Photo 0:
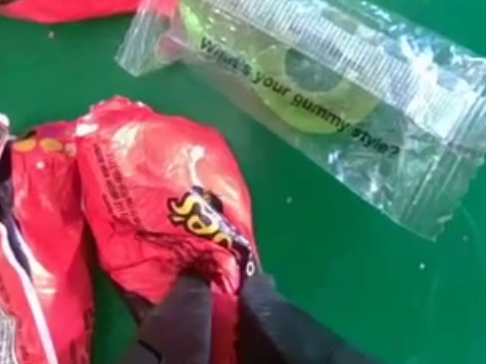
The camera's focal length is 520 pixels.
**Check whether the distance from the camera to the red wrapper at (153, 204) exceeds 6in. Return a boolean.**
false

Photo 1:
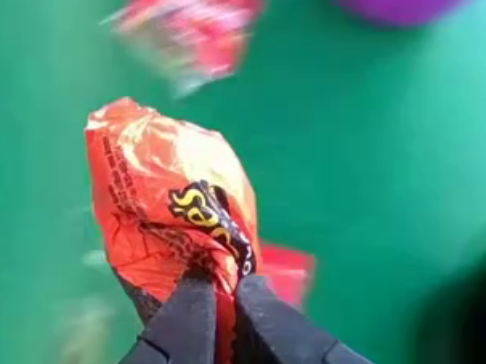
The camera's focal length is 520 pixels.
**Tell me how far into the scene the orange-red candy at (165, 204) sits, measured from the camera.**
4.1in

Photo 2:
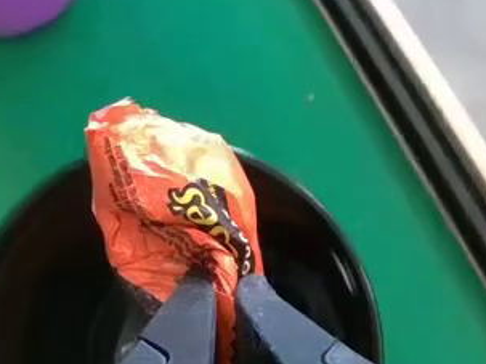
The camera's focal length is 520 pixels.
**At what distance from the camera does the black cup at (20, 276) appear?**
7.9in

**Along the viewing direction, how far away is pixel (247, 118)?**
13.2in

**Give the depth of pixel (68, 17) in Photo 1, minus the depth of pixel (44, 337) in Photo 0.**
10.3in

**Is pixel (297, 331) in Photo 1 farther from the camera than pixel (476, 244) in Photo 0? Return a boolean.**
false

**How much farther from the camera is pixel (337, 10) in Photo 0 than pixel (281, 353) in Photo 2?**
1.7in

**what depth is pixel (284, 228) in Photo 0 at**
4.5in

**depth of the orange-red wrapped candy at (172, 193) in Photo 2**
4.1in

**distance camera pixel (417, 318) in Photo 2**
11.5in

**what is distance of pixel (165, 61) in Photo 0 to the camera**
4.5in

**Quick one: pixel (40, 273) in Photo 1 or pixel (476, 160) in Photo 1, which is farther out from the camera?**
pixel (476, 160) in Photo 1

